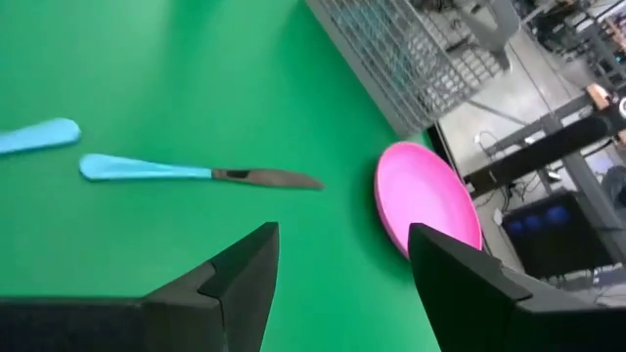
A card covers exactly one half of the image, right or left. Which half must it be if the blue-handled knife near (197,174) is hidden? Left.
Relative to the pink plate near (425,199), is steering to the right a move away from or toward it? Toward.
